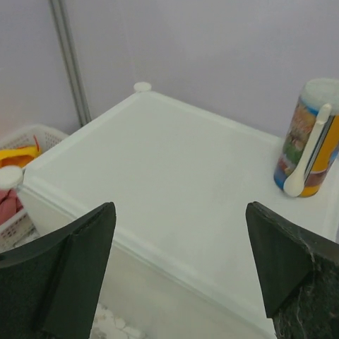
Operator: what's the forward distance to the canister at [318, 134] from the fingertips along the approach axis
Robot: Around 14.4 centimetres
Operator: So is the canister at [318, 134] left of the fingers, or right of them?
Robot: Right
